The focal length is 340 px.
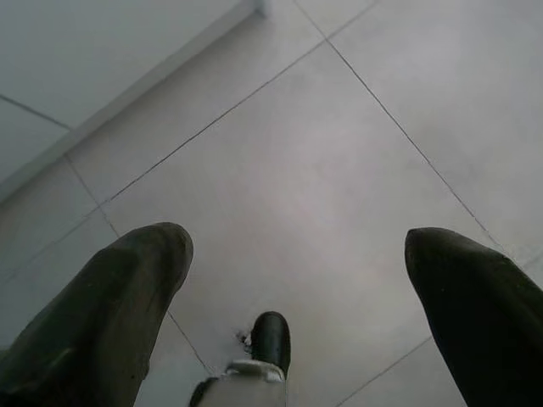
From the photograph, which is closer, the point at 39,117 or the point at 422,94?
the point at 39,117

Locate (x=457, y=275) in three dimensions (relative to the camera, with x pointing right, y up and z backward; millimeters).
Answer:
(41, -17, -75)

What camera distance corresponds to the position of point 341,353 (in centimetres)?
62.4

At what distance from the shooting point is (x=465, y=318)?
7.3 centimetres

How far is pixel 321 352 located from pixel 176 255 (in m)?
0.61

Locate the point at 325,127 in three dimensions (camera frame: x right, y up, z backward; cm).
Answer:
(10.3, 13.9, -66.4)

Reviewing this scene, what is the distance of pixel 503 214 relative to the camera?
62.5cm

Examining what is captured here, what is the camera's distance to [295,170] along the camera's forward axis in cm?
66.0

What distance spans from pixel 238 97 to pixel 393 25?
0.34 meters

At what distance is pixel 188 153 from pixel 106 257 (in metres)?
0.63

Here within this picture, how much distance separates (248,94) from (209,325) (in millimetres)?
452

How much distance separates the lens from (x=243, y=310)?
64.2 centimetres

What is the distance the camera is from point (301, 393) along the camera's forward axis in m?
0.62

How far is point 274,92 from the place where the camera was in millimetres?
680

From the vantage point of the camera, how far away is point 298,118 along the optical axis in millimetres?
671

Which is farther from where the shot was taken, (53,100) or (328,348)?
(328,348)

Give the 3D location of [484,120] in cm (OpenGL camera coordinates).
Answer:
(39.8, 14.8, -64.3)

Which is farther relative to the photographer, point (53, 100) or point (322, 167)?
point (322, 167)

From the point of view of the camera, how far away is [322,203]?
64.9 cm

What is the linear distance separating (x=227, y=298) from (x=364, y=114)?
1.436ft

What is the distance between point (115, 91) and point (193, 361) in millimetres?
504
